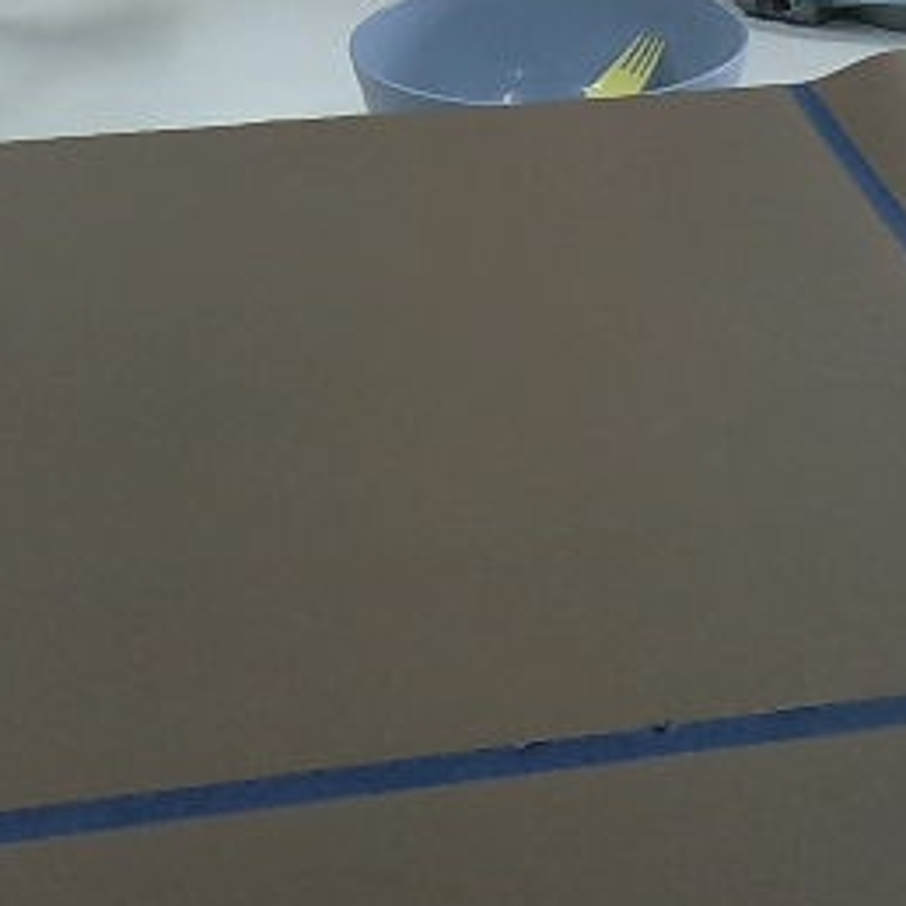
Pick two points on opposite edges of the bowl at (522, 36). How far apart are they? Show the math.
True size ≈ 19.6 cm
Edge pixels: (350, 50), (742, 27)
Size in pixels = √((742 − 350)² + (50 − 27)²) = 393 px
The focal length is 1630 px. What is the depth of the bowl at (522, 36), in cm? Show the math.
Depth = focal length × true size / size in pixels = 1630 × 19.6 / 393 = 81.3 cm
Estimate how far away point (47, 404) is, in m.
0.496
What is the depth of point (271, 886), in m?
0.334
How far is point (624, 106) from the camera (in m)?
0.700
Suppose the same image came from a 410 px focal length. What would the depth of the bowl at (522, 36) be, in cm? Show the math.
Depth = focal length × true size / size in pixels = 410 × 19.6 / 393 = 20.4 cm
